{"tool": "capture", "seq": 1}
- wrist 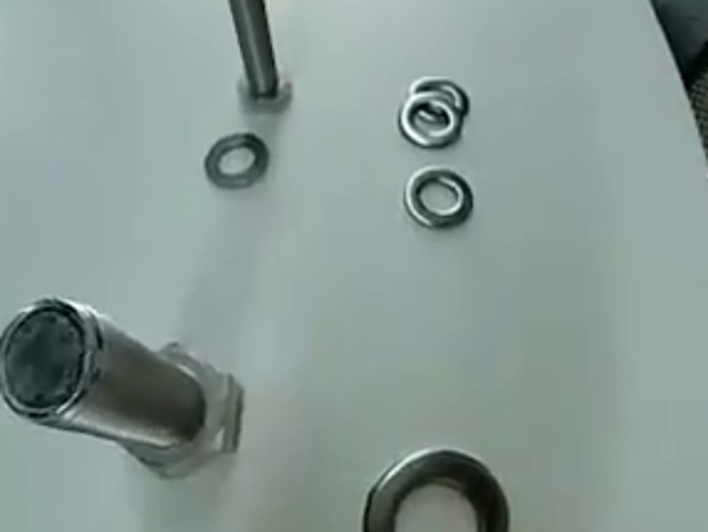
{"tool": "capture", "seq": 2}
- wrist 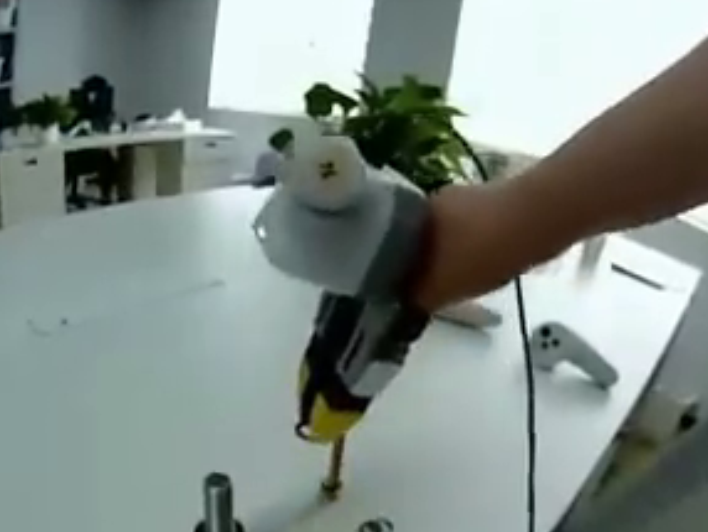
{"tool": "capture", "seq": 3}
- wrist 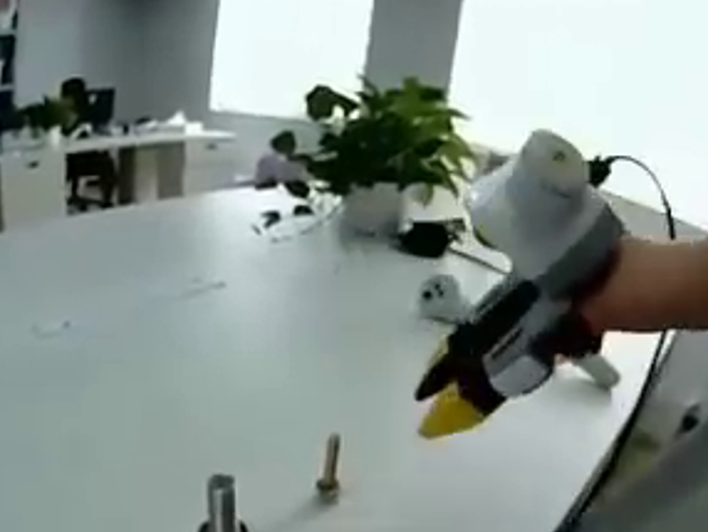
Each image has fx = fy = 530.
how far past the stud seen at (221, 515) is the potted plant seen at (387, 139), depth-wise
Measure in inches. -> about 30.5 inches
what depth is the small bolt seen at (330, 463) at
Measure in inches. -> about 14.9 inches
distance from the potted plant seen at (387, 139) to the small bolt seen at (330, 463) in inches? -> about 31.9 inches
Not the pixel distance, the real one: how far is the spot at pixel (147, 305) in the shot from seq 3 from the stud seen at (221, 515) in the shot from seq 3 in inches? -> about 18.1 inches
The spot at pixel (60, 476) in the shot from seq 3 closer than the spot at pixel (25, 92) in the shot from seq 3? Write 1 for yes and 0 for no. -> 1
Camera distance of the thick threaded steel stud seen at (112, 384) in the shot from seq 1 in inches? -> about 2.7 inches
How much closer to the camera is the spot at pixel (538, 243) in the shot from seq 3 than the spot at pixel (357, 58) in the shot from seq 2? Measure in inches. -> 123.6 inches
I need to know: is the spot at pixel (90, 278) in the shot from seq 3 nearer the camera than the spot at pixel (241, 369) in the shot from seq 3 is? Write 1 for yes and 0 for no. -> 0
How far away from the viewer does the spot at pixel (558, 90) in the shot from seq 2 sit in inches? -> about 98.9 inches
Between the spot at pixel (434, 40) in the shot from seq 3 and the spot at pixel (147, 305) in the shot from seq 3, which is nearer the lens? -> the spot at pixel (147, 305) in the shot from seq 3
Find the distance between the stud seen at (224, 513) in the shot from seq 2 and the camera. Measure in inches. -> about 11.5 inches
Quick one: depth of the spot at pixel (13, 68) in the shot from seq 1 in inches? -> about 7.2 inches
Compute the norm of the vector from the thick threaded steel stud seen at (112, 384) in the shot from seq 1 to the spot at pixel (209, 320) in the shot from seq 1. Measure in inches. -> about 2.6 inches
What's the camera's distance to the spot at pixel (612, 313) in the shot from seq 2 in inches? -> about 37.4 inches
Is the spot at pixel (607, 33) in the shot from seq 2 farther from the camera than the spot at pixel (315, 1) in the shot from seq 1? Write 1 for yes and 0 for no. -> 1
